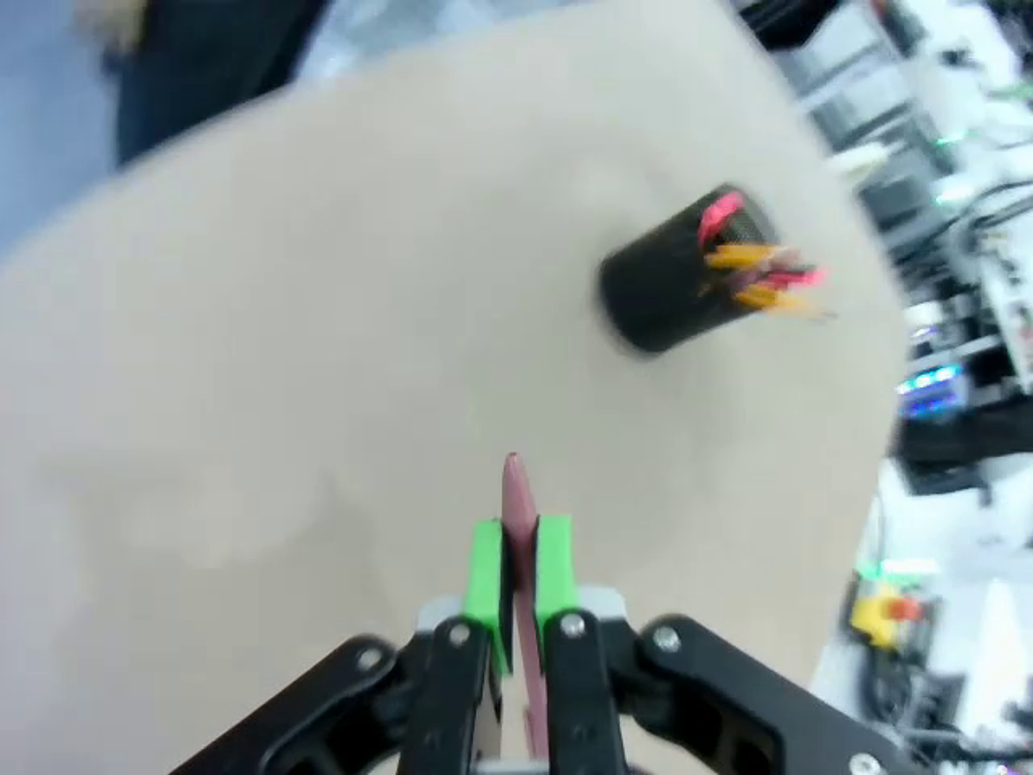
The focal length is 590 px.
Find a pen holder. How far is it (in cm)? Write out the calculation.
Pixel: (662, 291)
Edge pixels: (661, 224), (723, 323)
Apparent span = sqrt((723 - 661)**2 + (323 - 224)**2) = 117 px
Actual span ~ 7.3 cm
Distance = focal length * actual span / apparent span = 590 * 7.3 / 117 = 36.8 cm
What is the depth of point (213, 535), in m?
0.240
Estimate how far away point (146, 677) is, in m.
0.204
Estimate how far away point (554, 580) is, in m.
0.130
